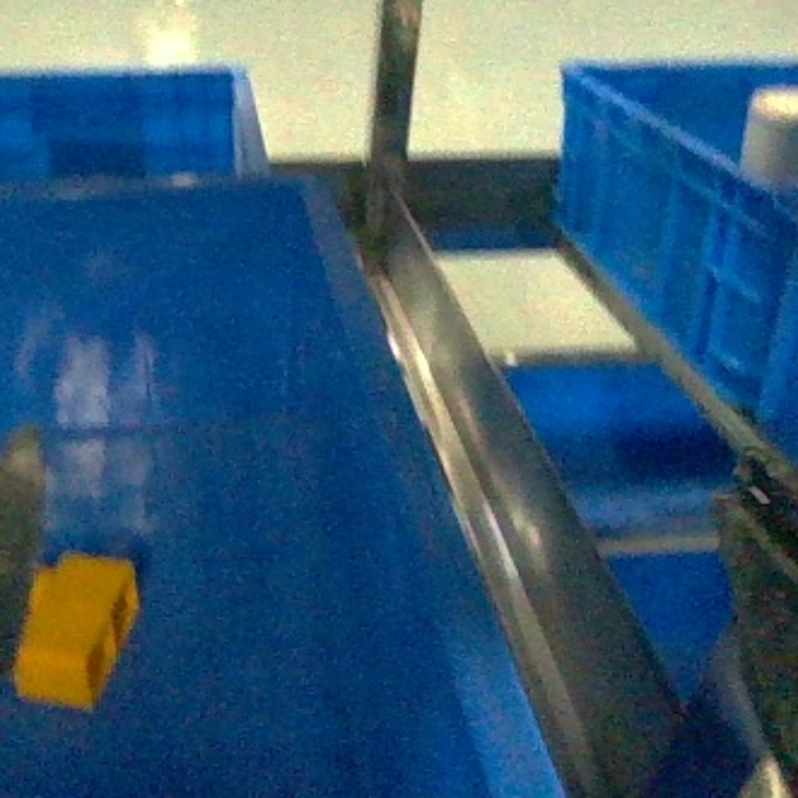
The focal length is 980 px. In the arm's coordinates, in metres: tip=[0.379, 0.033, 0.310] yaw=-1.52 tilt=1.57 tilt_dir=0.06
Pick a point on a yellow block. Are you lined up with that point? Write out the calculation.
Yellow block: at (83, 613)
Spot straight below the gripper: below the image
Error right in the image ≈ -0.108 m
Error up in the image ≈ 0.238 m
Image right, in the arm's axes = (cos(yaw), sin(yaw)) = (cos(-1.52), sin(-1.52)) = (0.051, -0.999)
Image up, in the arm's axes = (-sin(yaw), cos(yaw)) = (0.999, 0.051)
Move = error right × image right + error up × image up = -0.108 × (0.051, -0.999) + 0.238 × (0.999, 0.051) = (0.232, 0.120) m
New position = tip + move = (0.379, 0.033) + (0.232, 0.120) = (0.611, 0.153) m
Distance to move = √(0.232² + 0.120²) = 0.261 m
Lined up (within 0.02 m)? 0.261 ≥ 0.02, so no
